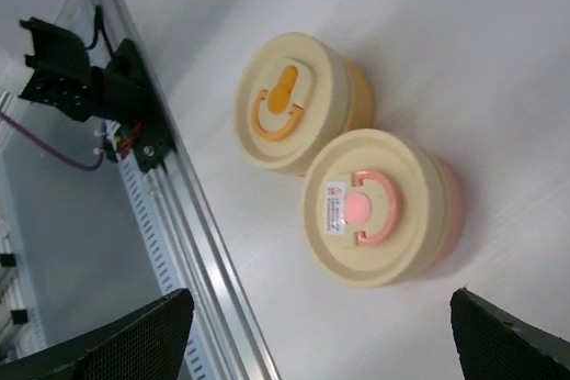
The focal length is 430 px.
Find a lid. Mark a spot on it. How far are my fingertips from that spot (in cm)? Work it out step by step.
Where the fingertips would meet: pixel (319, 296), depth ≈ 14.9 cm
Lid: pixel (292, 102), depth ≈ 34.9 cm
Forward = object depth - fingertip depth = 34.9 - 14.9 = 20.0 cm
Right of the fingertips ≈ -2.7 cm
Down from the fingertips ≈ -13.0 cm
Distance = √(forward² + right² + down²) = √(20.0² + (-2.7)² + (-13.0)²) = 24.0 cm
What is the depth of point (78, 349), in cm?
9.2
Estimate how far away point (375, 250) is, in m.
0.309
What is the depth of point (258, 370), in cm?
45.6
